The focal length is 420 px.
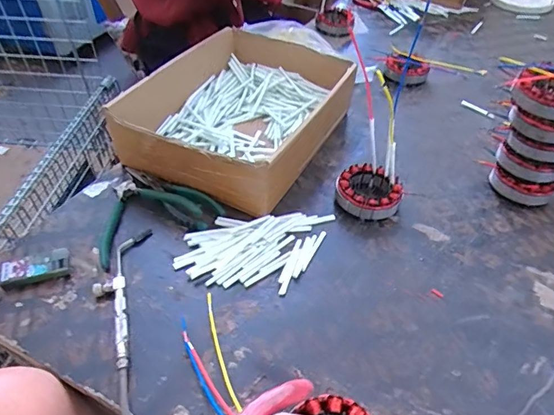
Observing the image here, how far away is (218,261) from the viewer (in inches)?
18.92

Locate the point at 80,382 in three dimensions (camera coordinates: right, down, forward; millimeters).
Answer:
(-180, 161, 386)

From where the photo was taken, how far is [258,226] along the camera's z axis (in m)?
0.513

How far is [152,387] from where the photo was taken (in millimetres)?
383

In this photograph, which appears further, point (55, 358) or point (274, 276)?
point (274, 276)

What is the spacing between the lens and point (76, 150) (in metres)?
1.021

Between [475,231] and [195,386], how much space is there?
0.390 meters

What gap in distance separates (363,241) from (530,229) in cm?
22.8

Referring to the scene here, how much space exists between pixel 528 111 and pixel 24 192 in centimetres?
88.7

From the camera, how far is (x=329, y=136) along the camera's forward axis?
0.671 metres

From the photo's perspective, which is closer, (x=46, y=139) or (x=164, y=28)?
(x=164, y=28)

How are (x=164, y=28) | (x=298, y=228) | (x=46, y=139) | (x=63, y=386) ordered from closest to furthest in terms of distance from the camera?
(x=63, y=386) < (x=298, y=228) < (x=164, y=28) < (x=46, y=139)

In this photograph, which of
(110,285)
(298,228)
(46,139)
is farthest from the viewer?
(46,139)

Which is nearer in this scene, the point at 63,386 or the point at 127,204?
the point at 63,386

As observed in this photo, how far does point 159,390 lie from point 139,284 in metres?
0.124

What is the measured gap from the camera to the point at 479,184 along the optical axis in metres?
0.606

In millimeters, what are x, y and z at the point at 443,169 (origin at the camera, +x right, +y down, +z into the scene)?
(251, -57, 633)

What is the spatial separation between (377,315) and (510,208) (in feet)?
0.903

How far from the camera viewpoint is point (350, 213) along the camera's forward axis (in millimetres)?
538

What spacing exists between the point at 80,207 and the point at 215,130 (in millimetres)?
216

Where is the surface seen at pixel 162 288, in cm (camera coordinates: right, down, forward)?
(-12.5, 8.9, 46.1)

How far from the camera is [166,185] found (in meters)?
0.555

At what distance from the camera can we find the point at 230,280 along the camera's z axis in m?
0.468
